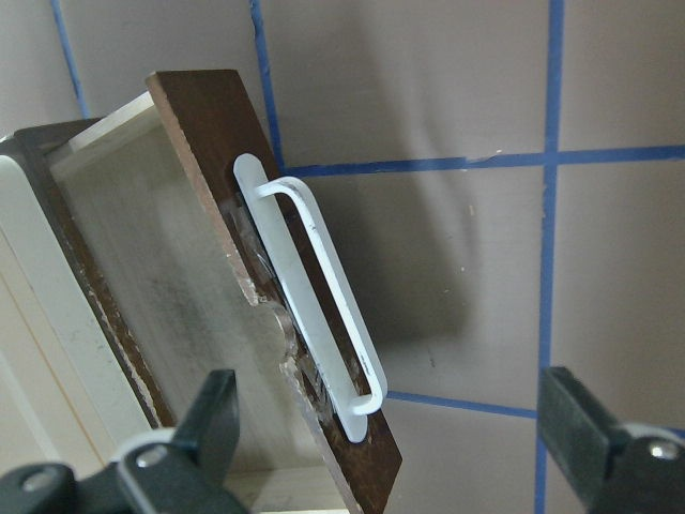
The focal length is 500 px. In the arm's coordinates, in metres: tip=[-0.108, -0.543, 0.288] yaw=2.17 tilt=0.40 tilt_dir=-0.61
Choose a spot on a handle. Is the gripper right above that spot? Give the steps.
Handle: pixel (353, 407)
Going straight down, the gripper lands at: (501, 190)
Gap right in the image ~ -0.066 m
Gap up in the image ~ -0.118 m
Image right, in the arm's axes = (cos(yaw), sin(yaw)) = (cos(2.17), sin(2.17)) = (-0.564, 0.826)
Image up, in the arm's axes = (-sin(yaw), cos(yaw)) = (-0.826, -0.564)
Move = gap right * image right + gap up * image up = -0.066 * (-0.564, 0.826) + (-0.118) * (-0.826, -0.564) = (0.135, 0.012) m
Goal = tip + move = (-0.108, -0.543) + (0.135, 0.012) = (0.027, -0.531) m
Distance to move = sqrt(0.135**2 + 0.012**2) = 0.136 m
Lined up (within 0.02 m)? 0.136 >= 0.02, so no
